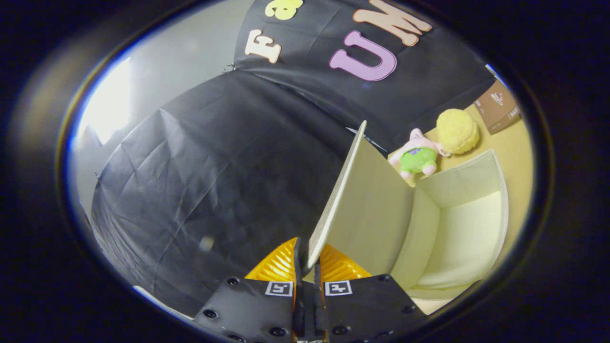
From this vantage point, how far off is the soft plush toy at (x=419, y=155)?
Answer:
About 422 millimeters
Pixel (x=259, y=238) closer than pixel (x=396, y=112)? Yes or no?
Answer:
Yes
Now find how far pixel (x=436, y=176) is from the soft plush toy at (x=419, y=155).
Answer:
About 227 millimeters
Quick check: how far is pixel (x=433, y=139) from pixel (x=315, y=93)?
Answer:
About 739 millimeters
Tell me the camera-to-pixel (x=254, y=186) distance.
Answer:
About 610 millimeters
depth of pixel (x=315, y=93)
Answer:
About 840 millimeters
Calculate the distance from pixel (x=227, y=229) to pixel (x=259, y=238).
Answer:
About 133 millimeters
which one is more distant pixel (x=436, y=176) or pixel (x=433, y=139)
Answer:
Pixel (x=433, y=139)
